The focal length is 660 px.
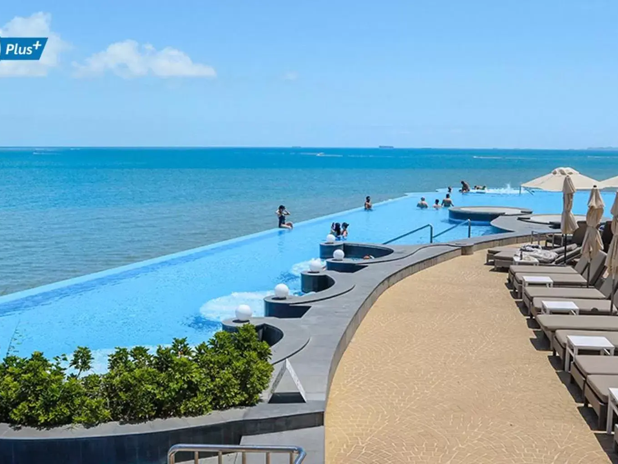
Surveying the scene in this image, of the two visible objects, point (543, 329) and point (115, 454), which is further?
point (543, 329)

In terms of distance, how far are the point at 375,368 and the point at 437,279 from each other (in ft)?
19.6

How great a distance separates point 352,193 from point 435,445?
49648mm

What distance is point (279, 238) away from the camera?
81.7 ft

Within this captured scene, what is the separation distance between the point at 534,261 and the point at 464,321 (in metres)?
4.12

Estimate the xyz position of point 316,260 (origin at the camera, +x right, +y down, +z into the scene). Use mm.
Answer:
(165, 623, 14591)

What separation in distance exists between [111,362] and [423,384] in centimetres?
345

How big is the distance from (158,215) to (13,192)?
90.9 feet

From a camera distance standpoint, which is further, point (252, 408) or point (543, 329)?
point (543, 329)

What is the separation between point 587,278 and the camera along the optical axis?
1188 centimetres

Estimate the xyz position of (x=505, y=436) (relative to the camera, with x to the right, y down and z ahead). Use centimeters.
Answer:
(187, 194, 622)

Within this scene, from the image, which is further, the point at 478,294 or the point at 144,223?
the point at 144,223

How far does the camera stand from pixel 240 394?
644 centimetres

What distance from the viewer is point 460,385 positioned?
7.56 metres

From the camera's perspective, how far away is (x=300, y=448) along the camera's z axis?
4.56 meters

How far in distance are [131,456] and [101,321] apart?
25.4ft

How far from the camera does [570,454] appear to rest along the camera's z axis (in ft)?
19.2

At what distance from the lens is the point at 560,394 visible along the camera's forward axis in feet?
23.9

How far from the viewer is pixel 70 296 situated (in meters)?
15.8

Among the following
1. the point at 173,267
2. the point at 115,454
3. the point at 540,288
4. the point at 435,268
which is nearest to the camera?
the point at 115,454

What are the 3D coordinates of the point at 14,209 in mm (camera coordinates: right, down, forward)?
(-19019, -1479, 43680)

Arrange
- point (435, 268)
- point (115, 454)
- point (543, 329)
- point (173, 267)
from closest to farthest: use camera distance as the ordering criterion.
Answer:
point (115, 454) → point (543, 329) → point (435, 268) → point (173, 267)

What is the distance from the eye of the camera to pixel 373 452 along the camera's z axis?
5943 millimetres
